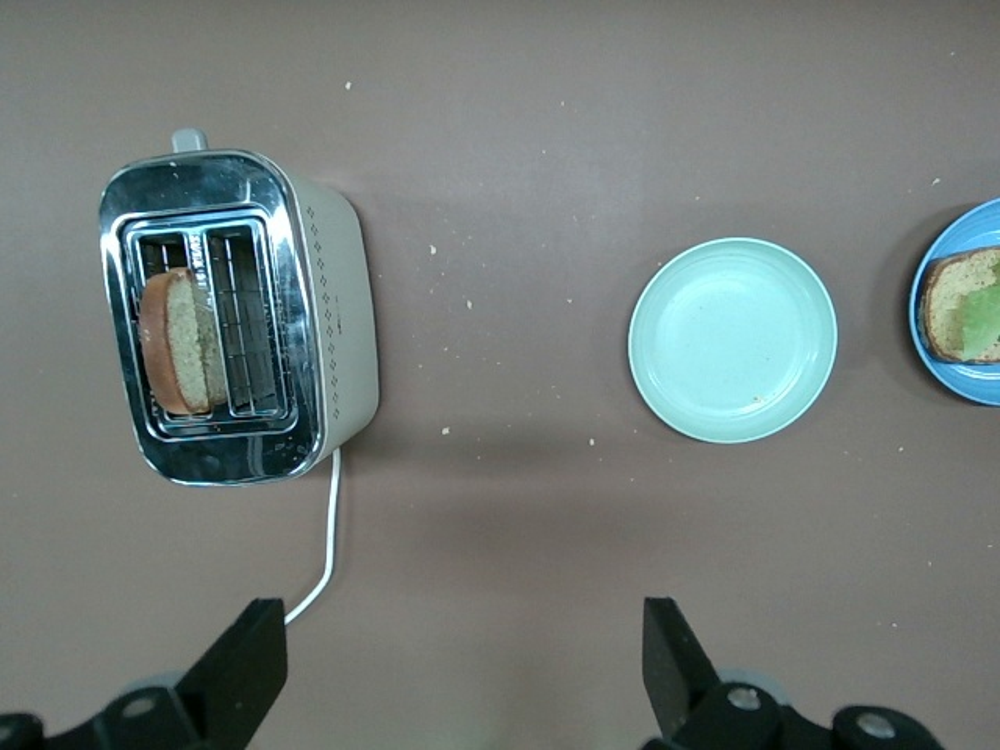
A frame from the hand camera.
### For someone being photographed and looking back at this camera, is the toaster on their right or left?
Right

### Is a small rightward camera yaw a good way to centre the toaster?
No

